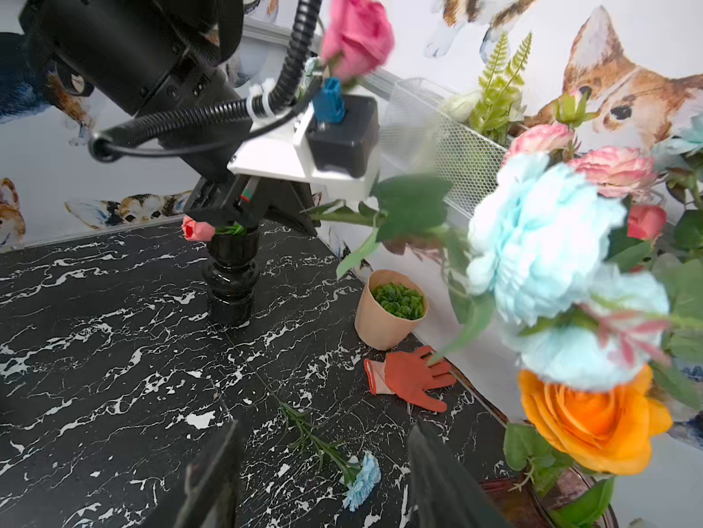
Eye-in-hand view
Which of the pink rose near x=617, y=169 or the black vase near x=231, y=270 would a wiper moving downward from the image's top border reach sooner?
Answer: The pink rose
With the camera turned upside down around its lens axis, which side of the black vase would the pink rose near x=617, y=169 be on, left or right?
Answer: Left
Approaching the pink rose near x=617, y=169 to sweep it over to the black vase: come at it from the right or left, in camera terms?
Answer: Right
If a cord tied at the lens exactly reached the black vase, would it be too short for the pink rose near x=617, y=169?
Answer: No
